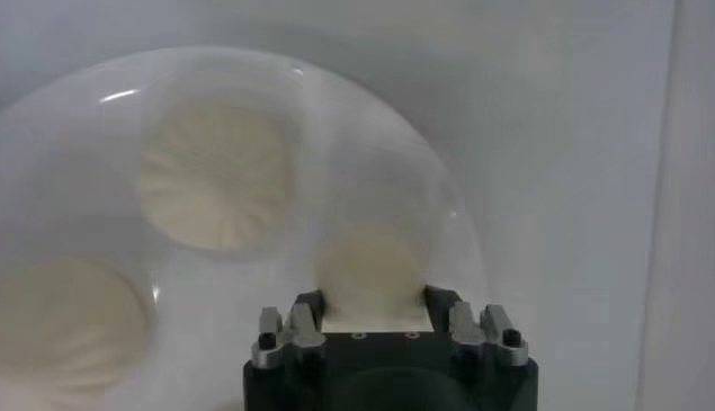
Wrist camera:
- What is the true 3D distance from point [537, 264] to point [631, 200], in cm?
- 10.3 cm
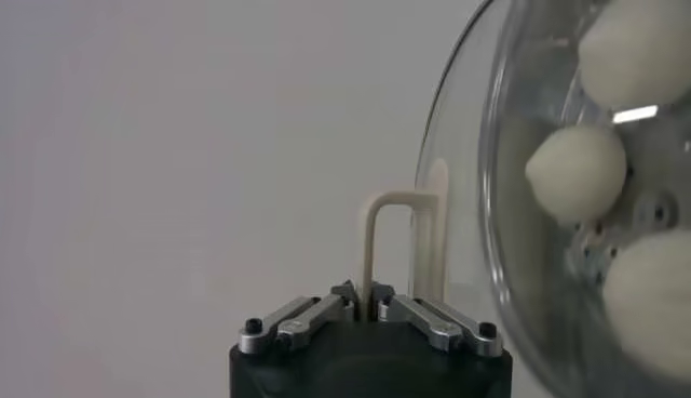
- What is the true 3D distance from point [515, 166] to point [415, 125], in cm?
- 23.7 cm
